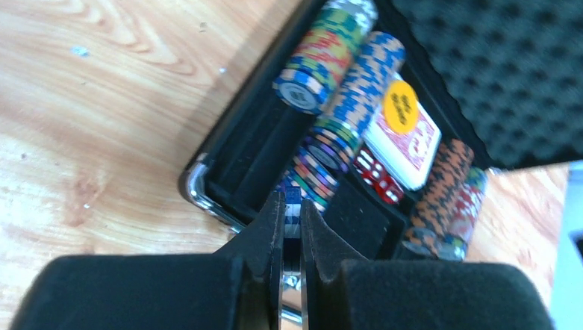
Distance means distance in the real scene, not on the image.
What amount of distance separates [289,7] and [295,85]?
0.276 ft

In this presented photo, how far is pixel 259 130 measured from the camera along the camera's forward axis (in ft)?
0.757

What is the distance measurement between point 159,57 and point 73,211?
10.2cm

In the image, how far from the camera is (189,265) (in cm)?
3.3

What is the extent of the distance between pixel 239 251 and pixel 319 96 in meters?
0.151

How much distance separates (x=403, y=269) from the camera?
33mm

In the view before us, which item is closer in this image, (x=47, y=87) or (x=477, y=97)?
(x=47, y=87)

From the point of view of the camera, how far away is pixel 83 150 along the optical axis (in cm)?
17.7

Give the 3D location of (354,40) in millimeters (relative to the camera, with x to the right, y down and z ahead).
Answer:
(46, -91, 234)

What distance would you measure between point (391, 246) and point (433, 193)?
0.216 feet

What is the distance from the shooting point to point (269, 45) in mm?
246

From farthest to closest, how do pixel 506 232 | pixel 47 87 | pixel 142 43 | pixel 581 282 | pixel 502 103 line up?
pixel 581 282 → pixel 506 232 → pixel 502 103 → pixel 142 43 → pixel 47 87

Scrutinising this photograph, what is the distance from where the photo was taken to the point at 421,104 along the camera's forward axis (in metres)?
0.308

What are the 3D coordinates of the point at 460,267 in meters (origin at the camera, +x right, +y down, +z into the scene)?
(0.018, 0.011, 0.033)

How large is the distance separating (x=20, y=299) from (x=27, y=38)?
0.431ft

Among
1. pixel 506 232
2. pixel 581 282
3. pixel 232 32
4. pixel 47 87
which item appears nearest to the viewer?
pixel 47 87

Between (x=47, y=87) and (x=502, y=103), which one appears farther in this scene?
(x=502, y=103)

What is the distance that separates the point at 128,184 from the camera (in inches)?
7.46

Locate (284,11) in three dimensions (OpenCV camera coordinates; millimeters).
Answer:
(-6, -122, 256)

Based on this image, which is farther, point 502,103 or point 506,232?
point 506,232

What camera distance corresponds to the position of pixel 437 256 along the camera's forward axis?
0.297m

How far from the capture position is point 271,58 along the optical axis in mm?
210

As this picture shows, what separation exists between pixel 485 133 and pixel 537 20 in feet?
0.424
